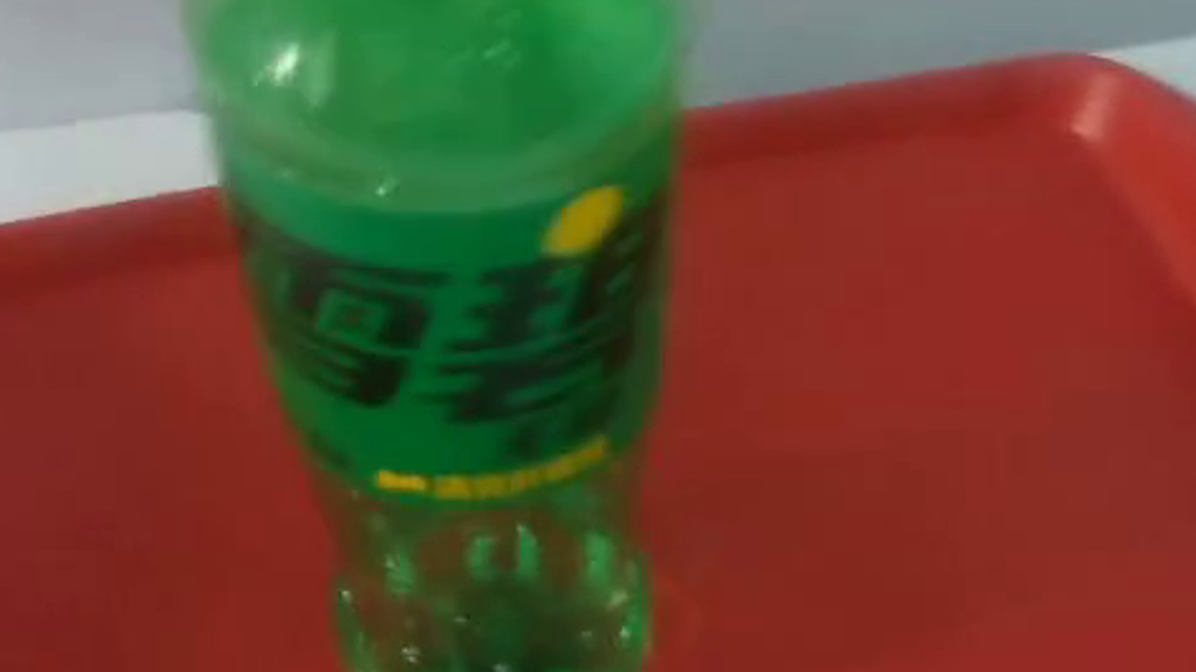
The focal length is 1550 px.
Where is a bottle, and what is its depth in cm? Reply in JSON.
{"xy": [441, 82], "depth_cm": 18.1}
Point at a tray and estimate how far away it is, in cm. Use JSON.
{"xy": [1121, 605], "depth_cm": 36.0}
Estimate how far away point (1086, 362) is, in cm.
40.3
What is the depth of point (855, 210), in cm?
42.6
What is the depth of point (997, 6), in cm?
49.1
